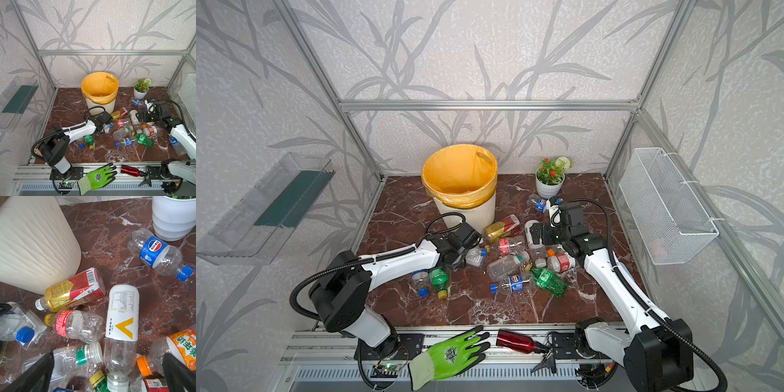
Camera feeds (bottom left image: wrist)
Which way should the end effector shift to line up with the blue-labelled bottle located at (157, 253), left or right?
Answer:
Confirmed: right.
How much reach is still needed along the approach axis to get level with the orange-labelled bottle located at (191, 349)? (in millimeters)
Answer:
56 mm more.
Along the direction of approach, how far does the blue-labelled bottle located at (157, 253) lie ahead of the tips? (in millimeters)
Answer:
Something like 189 mm.
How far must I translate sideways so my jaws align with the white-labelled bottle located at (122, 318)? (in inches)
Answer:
Close to 1.2 in to the right.
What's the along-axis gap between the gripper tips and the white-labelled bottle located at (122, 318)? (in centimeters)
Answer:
Something like 10.4 cm.
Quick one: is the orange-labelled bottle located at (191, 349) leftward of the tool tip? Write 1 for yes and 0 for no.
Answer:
0
